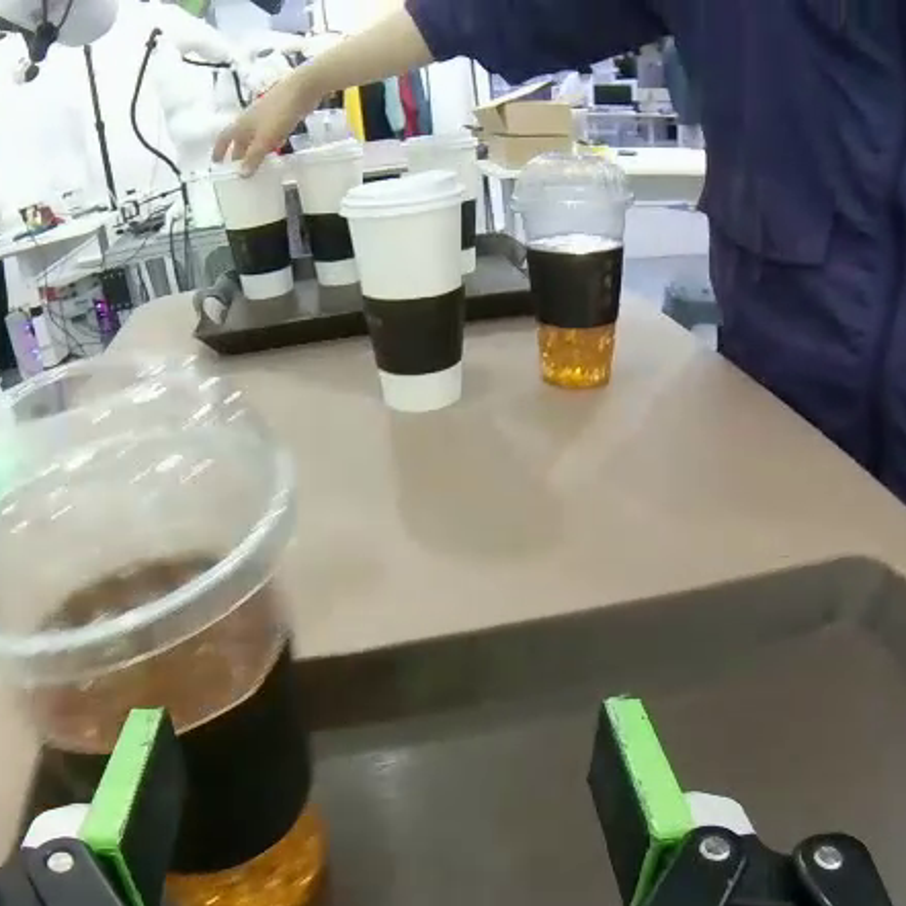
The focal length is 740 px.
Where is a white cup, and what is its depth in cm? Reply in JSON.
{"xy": [406, 216], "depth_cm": 46.5}
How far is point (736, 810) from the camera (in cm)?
10.0
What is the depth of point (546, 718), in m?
0.290
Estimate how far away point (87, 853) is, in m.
0.089
